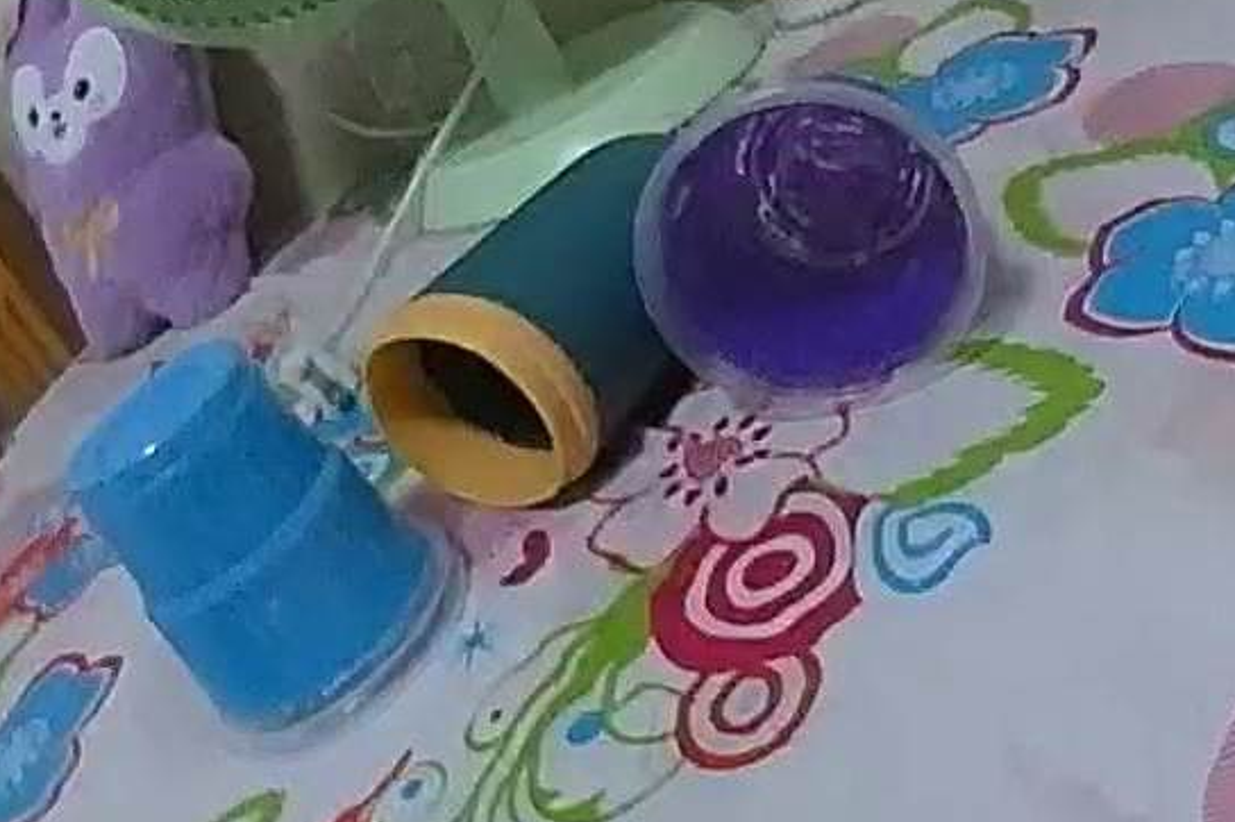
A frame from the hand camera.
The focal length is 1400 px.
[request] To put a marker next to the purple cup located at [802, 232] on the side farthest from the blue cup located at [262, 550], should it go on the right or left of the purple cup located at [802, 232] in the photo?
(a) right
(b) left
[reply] (a) right
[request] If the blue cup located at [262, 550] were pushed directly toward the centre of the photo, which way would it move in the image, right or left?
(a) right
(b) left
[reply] (a) right
